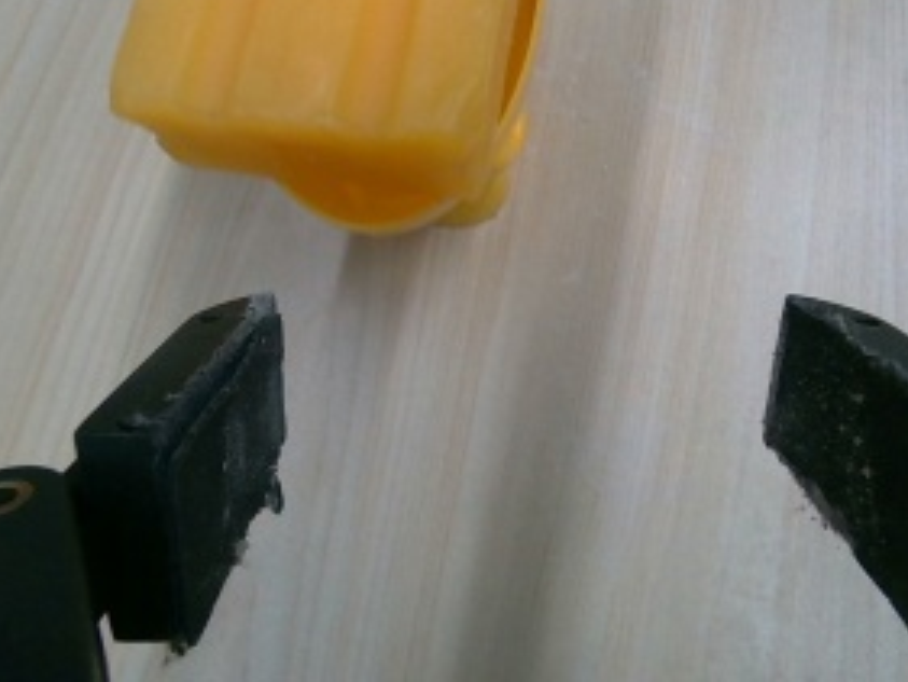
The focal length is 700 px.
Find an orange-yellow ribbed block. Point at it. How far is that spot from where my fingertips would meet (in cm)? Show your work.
Where the fingertips would meet: pixel (525, 341), depth ≈ 11.4 cm
Orange-yellow ribbed block: pixel (324, 53), depth ≈ 12.5 cm
Forward = object depth - fingertip depth = 12.5 - 11.4 = 1.1 cm
Right of the fingertips ≈ -3.5 cm
Down from the fingertips ≈ -5.1 cm
Distance = sqrt(forward^2 + right^2 + down^2) = sqrt(1.1^2 + (-3.5)^2 + (-5.1)^2) = 6.3 cm
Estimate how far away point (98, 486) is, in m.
0.07
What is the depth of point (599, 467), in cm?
18.5
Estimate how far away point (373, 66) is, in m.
0.12
